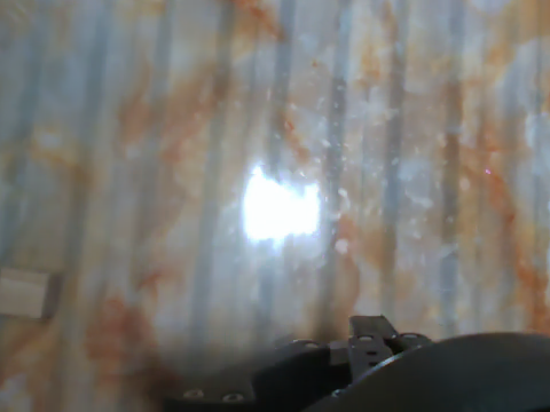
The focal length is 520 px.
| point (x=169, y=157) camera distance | 38.0 cm. |
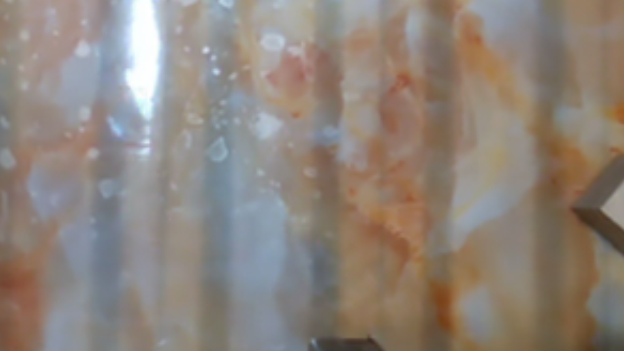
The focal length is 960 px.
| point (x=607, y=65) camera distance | 41.5 cm. |
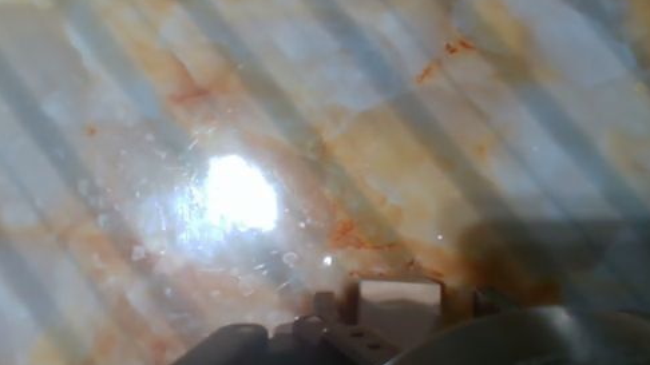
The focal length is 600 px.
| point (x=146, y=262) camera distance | 26.4 cm. |
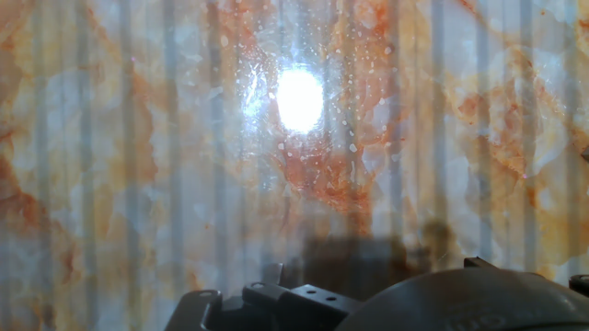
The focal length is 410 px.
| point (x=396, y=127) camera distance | 42.7 cm. |
